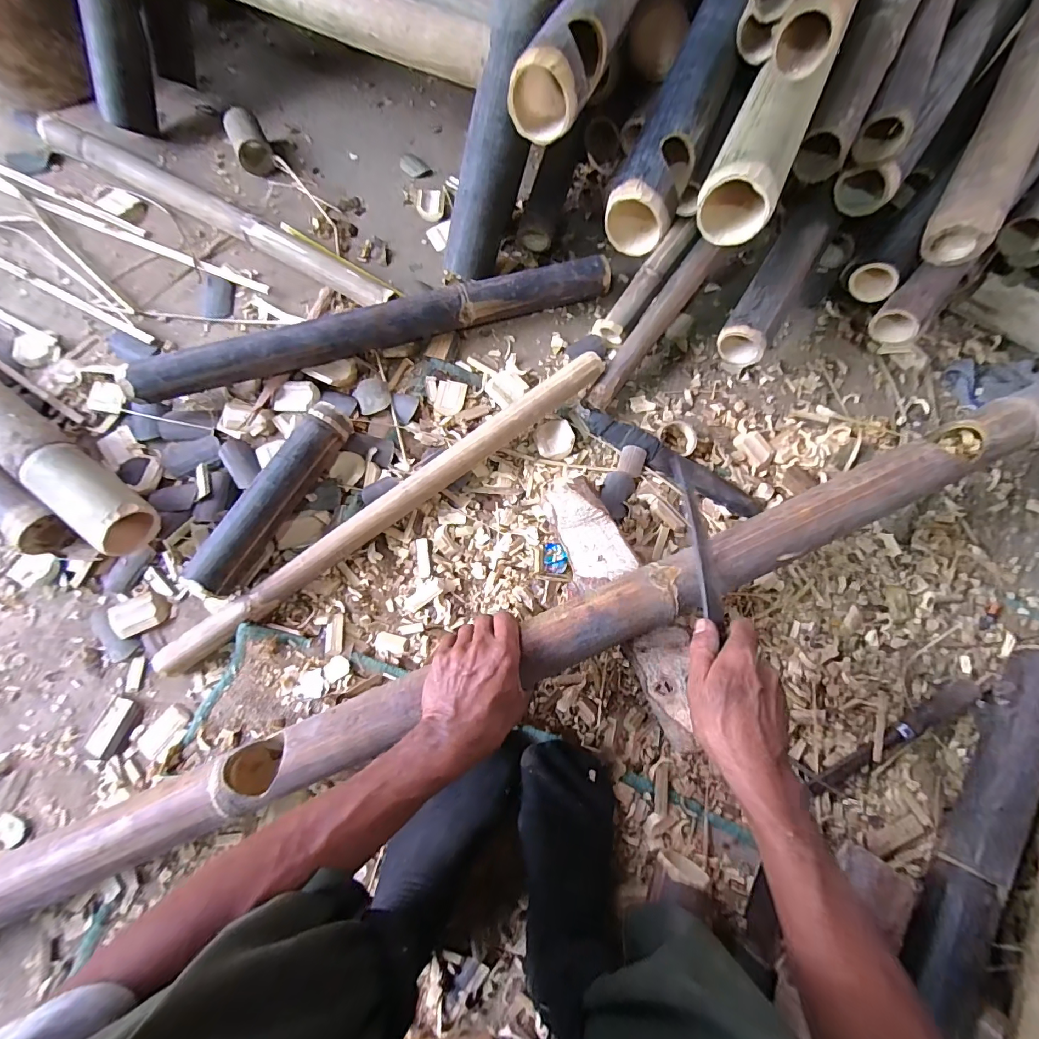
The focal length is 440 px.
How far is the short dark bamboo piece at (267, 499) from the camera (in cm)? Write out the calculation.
Endpoints: (342, 413), (198, 593)
Real size ≈ 29.0 cm
Size in the image = √((342 - 198)² + (593 - 413)²) = 231 px
Distance = focal length · real size / size in the image = 440 · 29.0 / 231 = 55.2 cm
